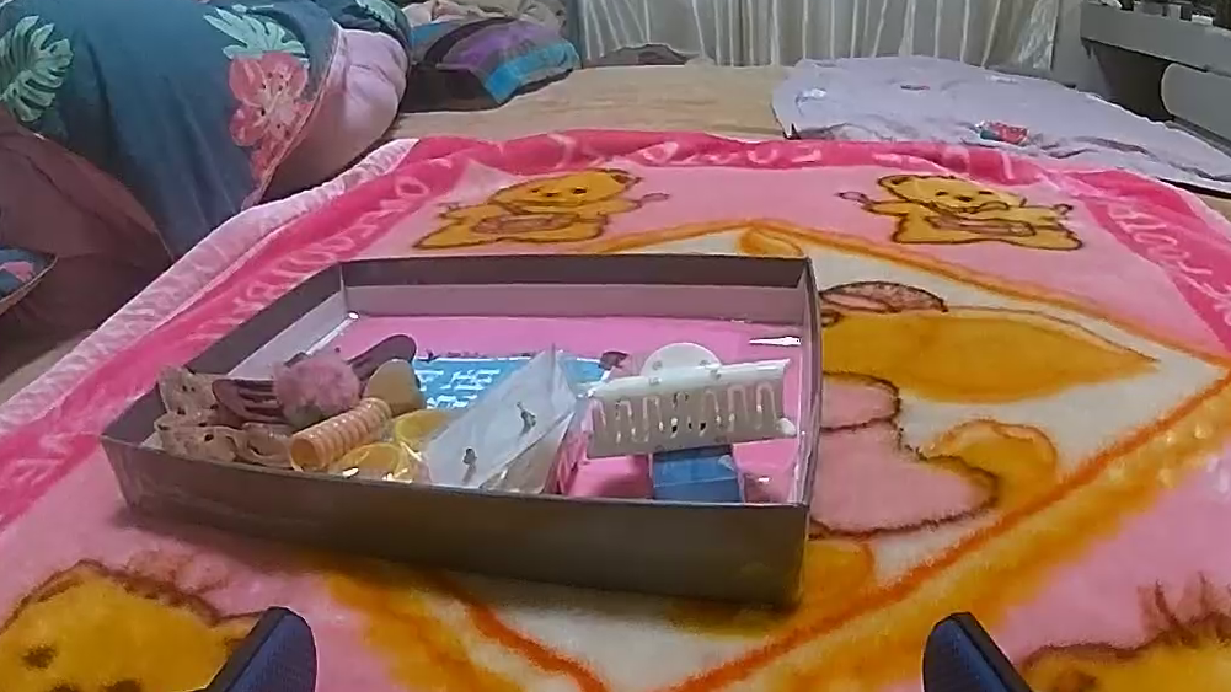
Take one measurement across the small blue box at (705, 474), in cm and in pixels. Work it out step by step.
True size ~ 3.0 cm
Edge pixels: (649, 477), (739, 473)
Size in the image = sqrt((739 - 649)**2 + (477 - 473)**2) = 90 px
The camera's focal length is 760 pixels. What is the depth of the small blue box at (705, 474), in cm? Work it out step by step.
Depth = focal length * true size / size in the image = 760 * 3.0 / 90 = 25.3 cm
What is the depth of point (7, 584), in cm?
24.9
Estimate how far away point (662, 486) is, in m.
0.25
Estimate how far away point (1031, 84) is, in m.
1.37
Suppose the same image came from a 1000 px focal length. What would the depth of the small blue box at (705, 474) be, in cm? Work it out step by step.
Depth = focal length * true size / size in the image = 1000 * 3.0 / 90 = 33.3 cm
